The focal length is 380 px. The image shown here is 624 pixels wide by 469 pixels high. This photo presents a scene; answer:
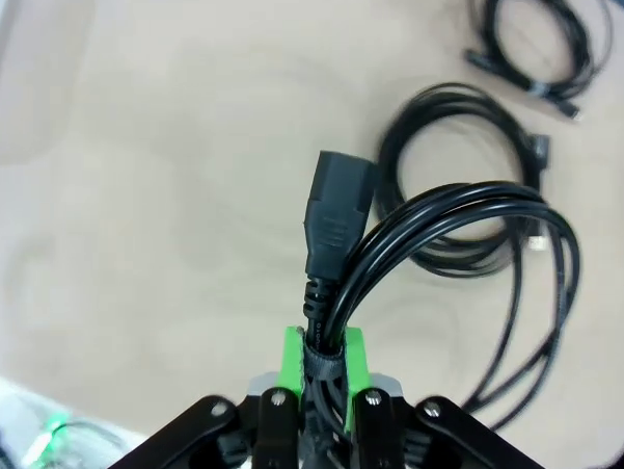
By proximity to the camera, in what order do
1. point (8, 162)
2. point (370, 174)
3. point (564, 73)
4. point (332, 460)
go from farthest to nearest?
point (8, 162)
point (564, 73)
point (332, 460)
point (370, 174)

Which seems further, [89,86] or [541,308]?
[541,308]

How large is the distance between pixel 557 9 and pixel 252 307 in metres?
0.396

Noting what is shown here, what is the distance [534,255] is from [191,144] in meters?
0.314

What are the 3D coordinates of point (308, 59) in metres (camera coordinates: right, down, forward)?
(-0.003, -0.137, 0.275)

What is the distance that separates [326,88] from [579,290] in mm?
310

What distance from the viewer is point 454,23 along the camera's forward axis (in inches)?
10.46

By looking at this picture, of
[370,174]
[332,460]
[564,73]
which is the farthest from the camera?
[564,73]

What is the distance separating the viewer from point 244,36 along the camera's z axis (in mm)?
272

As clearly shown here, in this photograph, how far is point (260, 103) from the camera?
283 millimetres

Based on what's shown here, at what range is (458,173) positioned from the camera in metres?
0.292

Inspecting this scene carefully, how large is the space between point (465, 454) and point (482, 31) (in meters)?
0.307

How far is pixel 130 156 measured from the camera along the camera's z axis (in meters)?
0.292

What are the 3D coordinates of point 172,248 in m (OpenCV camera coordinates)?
(-0.118, 0.011, 0.307)

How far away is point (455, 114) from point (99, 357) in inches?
15.90

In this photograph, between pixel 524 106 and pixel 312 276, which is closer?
pixel 312 276

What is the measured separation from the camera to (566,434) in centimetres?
35.2

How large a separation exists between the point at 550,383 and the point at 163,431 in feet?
1.333

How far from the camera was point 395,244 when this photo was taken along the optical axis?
0.407 feet

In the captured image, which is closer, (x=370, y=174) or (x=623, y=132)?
(x=370, y=174)

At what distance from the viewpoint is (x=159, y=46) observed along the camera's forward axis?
27.3cm

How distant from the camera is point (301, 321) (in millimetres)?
318

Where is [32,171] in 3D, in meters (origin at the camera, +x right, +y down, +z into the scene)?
(-0.272, -0.063, 0.294)
